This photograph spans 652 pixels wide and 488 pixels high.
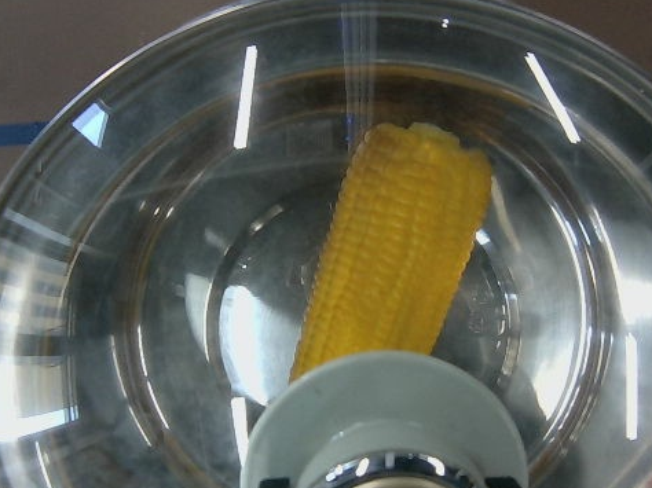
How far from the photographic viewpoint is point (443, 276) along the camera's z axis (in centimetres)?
21.4

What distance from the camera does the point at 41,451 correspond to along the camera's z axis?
0.199m

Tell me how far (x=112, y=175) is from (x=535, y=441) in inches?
7.81

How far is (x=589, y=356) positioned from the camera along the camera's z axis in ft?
0.823

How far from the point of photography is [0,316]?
0.183 meters

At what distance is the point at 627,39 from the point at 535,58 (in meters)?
0.145

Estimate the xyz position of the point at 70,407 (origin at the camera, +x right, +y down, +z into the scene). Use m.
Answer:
(-0.085, 0.054, 0.211)

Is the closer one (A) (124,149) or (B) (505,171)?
(A) (124,149)

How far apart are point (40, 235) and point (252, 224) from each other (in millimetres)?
101

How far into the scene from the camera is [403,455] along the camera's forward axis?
0.414 ft

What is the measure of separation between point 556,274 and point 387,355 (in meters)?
0.134

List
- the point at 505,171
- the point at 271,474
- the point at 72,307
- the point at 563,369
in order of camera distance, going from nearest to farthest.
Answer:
the point at 271,474 → the point at 72,307 → the point at 505,171 → the point at 563,369

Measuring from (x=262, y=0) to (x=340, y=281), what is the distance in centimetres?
9.6

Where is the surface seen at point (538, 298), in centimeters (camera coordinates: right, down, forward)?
(9.0, 2.3, 26.5)

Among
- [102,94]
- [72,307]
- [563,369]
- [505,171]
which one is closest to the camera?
[102,94]

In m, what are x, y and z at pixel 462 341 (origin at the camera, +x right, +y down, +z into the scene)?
(0.061, 0.043, 0.279)

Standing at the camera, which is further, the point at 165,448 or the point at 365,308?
the point at 165,448

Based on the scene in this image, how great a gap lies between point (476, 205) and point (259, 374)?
0.421 ft

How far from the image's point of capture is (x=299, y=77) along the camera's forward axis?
18.0 centimetres

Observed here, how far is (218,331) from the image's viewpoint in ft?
0.900

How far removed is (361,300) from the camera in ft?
0.710

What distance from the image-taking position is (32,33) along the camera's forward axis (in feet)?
0.968
